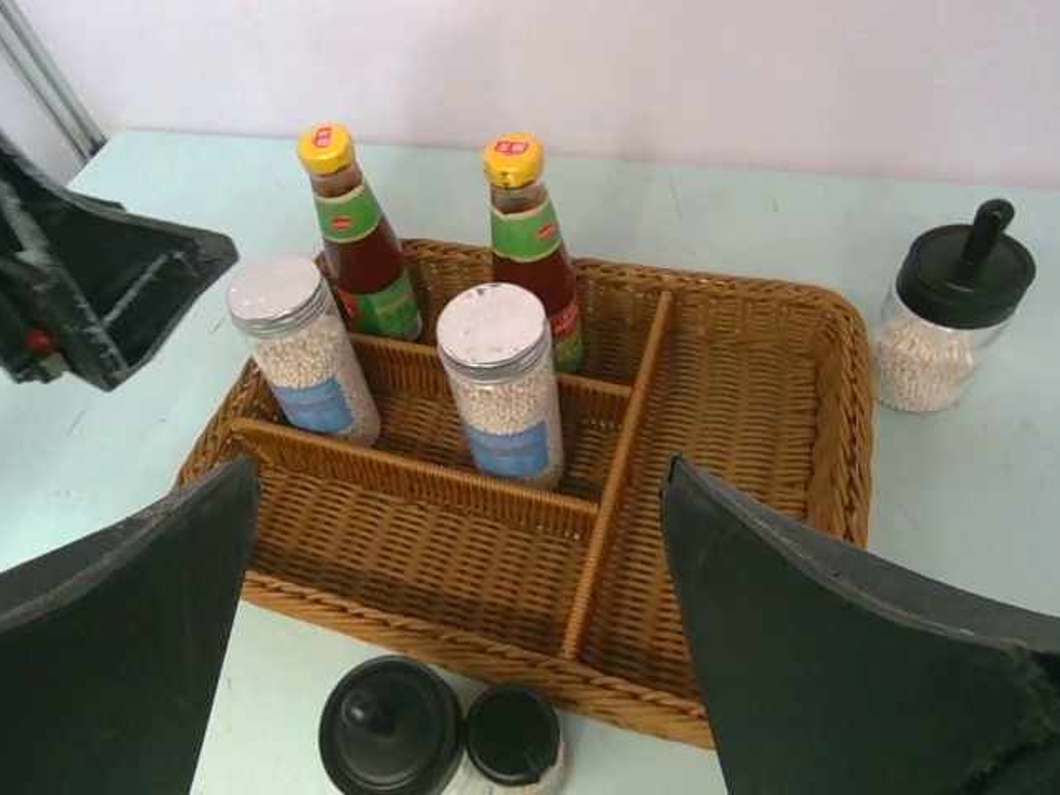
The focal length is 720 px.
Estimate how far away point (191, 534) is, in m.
0.112
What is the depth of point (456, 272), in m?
0.555
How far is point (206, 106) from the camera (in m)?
0.799
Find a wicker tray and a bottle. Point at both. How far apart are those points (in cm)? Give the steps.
Wicker tray: pixel (499, 578), depth ~ 44.6 cm
Bottle: pixel (366, 269), depth ~ 47.8 cm
Gap in the image plane ~ 21.7 cm
Depth gap = 47.8 - 44.6 = 3.2 cm
Distance = sqrt(gap in the image plane**2 + depth gap**2) = sqrt(21.7**2 + 3.2**2) = 21.9 cm
